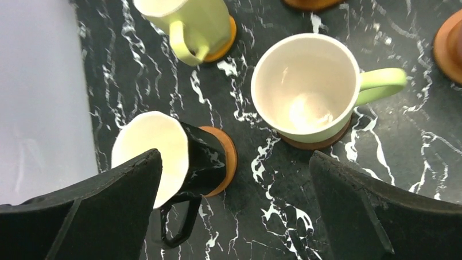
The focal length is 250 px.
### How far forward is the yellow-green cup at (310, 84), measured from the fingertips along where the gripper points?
About 4.3 inches, forward only.

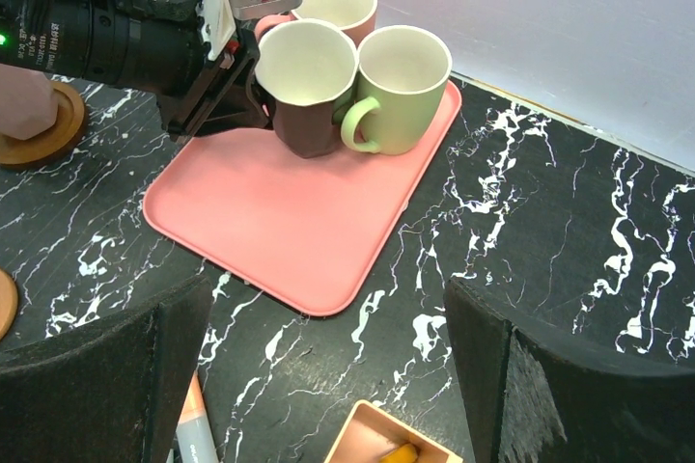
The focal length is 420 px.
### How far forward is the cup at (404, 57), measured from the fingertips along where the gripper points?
About 11.5 inches, forward only.

